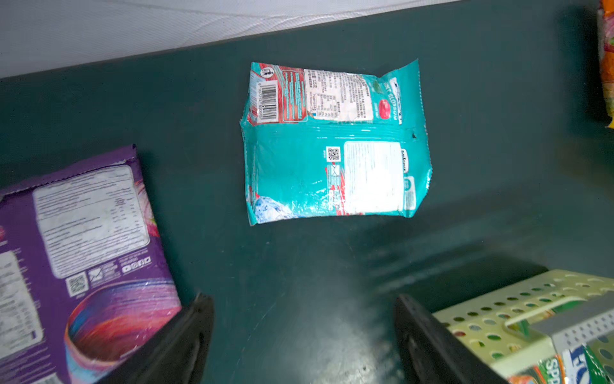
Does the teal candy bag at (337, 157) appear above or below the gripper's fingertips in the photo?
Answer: above
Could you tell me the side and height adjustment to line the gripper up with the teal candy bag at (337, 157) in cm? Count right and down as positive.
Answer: (2.9, -2.5)
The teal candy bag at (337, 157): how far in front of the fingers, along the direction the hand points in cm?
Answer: 11.2
